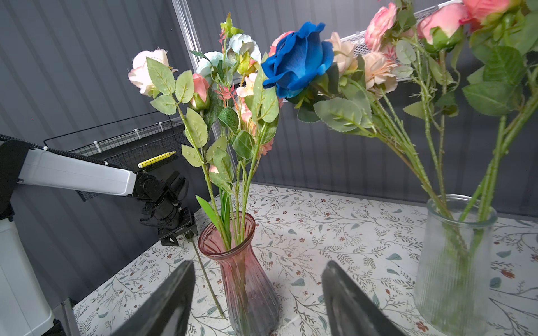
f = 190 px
Prompt: From the wrist camera's view, which side of the pink rose seen at (382, 22) faces away from the gripper: right or left?
Response: Right.

Prompt: If the picture were rotated 90 degrees to the left, would the pink vase seen at (249, 291) sit below or above the pink rose seen at (382, 22)?
Response: Below.

Prompt: If fog creeps into the image from the bottom edge, which of the deep blue rose seen at (301, 60) or the pink vase seen at (249, 291) is swallowed first?
Response: The pink vase.

Prompt: If the image gets a direction arrow showing which way the gripper must move to reach the deep blue rose seen at (301, 60), does it point left or right?
Response: Right.

Prompt: Relative to the pink vase seen at (249, 291), does the deep blue rose seen at (301, 60) belong to the foreground or the background of the shot?
Response: The foreground.

Prompt: If someone denied that the deep blue rose seen at (301, 60) is nearer the camera than the pink vase seen at (249, 291), would they be right or wrong?
Response: Wrong.

